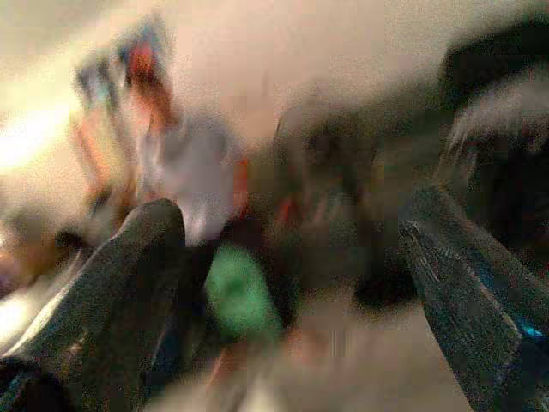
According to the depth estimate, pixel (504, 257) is 3 inches from the camera.
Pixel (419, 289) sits 4 inches from the camera.
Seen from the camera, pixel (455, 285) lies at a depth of 3 inches.
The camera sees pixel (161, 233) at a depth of 3 inches.
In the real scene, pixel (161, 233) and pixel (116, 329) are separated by 1 inch, point to point.
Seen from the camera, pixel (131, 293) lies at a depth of 3 inches.
